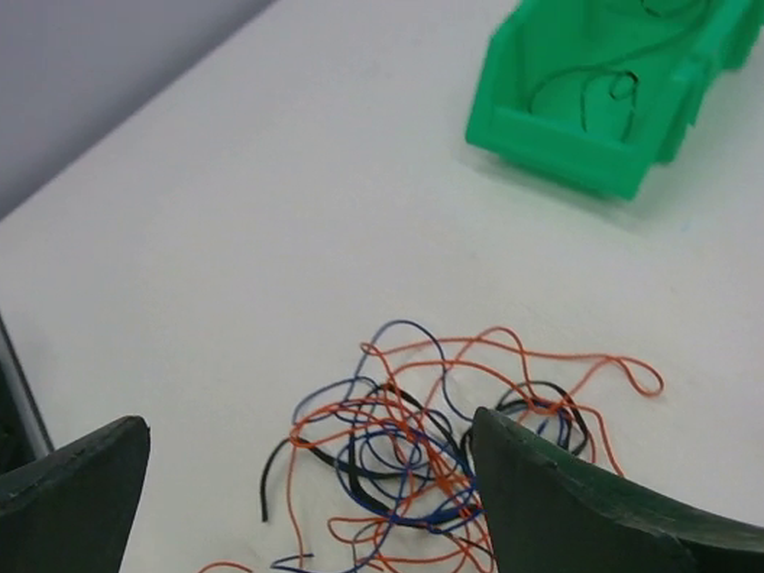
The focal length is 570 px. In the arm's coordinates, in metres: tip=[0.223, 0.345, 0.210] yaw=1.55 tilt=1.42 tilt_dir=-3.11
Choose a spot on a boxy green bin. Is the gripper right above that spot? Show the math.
Boxy green bin: at (593, 86)
Where the gripper would land: (431, 557)
Offset right in the image ≈ 0.144 m
Offset up in the image ≈ 0.292 m
Image right, in the arm's axes = (cos(yaw), sin(yaw)) = (cos(1.55), sin(1.55)) = (0.021, 1.000)
Image up, in the arm's axes = (-sin(yaw), cos(yaw)) = (-1.000, 0.021)
Move = offset right × image right + offset up × image up = 0.144 × (0.021, 1.000) + 0.292 × (-1.000, 0.021) = (-0.289, 0.150) m
Target = tip + move = (0.223, 0.345) + (-0.289, 0.150) = (-0.066, 0.495) m
Distance to move = √((-0.289)² + 0.150²) = 0.326 m
Lined up (within 0.02 m)? 0.326 ≥ 0.02, so no
